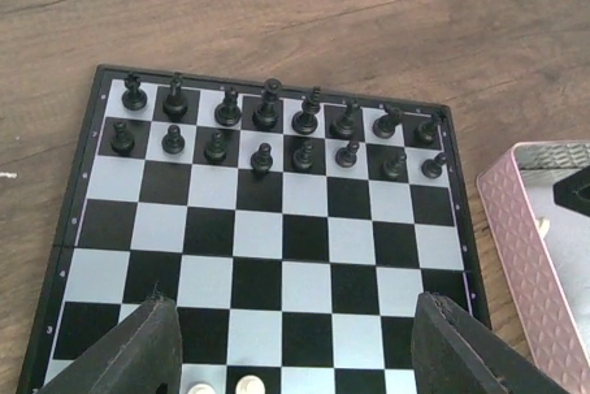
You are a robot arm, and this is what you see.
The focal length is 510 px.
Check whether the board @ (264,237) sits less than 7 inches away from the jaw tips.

No.

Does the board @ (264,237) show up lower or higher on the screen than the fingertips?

Higher.

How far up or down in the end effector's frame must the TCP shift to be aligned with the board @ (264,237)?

Down by 4.9 inches.

